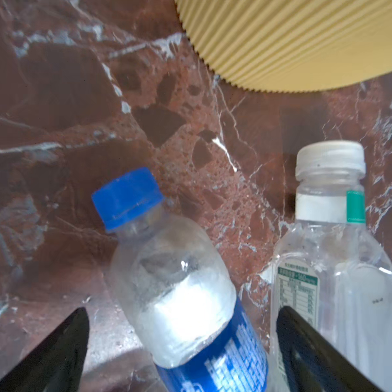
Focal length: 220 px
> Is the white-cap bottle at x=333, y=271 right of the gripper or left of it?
right
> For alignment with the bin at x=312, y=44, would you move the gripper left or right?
right
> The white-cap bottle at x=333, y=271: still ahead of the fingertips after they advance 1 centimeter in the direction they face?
yes
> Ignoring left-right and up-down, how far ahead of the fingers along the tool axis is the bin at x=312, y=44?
5.3 centimeters
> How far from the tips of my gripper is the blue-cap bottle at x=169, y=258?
2.6 centimeters
